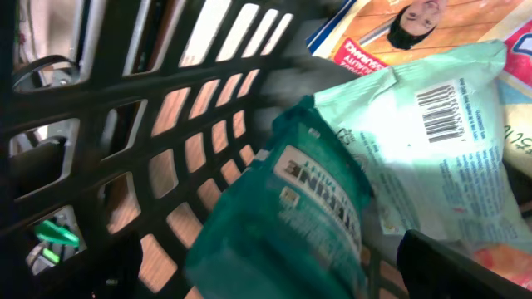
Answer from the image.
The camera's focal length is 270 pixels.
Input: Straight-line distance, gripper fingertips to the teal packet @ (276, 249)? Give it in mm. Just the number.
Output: 25
